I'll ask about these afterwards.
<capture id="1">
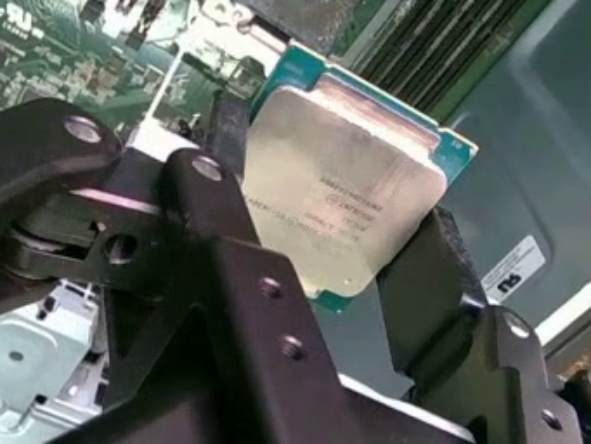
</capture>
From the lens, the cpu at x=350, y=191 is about 14.5 cm away.
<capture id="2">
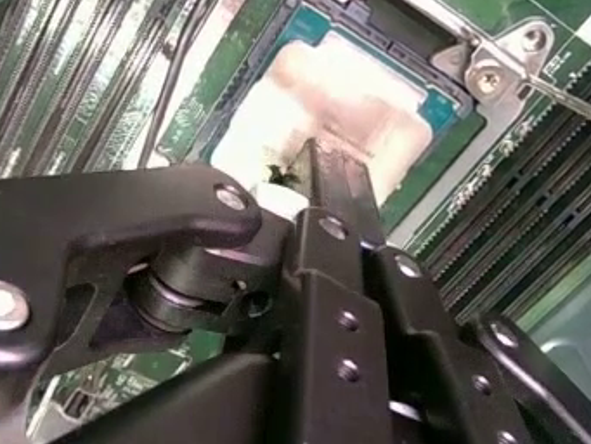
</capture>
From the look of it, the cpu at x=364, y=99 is 16.1 cm from the camera.
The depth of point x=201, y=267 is 10.6 cm.
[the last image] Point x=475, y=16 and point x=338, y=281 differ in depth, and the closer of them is point x=338, y=281.
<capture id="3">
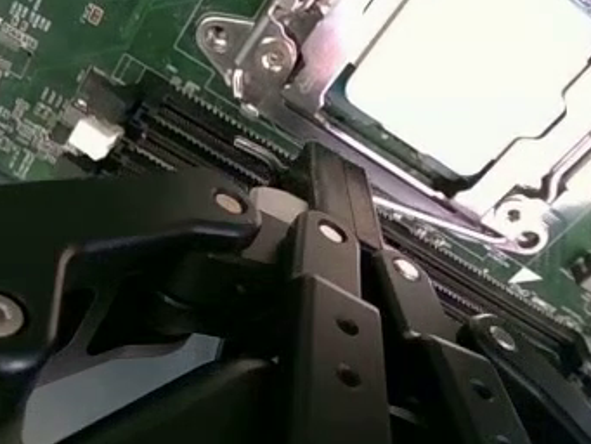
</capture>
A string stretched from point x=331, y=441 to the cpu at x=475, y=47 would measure 10.0 cm.
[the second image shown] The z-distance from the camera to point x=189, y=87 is 16.3 cm.
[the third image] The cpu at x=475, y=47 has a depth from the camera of 14.5 cm.
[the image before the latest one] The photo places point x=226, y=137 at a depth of 16.4 cm.
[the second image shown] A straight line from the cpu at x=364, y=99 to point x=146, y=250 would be 7.9 cm long.
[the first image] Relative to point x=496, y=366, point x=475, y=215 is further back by 16.4 cm.
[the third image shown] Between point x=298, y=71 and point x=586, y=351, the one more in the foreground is point x=298, y=71.
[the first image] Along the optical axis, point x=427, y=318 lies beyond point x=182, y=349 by 4.7 cm.
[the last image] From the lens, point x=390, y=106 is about 15.2 cm away.
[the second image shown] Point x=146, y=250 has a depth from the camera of 10.0 cm.
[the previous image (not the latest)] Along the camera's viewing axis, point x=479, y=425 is 8.5 cm out.
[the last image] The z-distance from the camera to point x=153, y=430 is 7.0 cm.
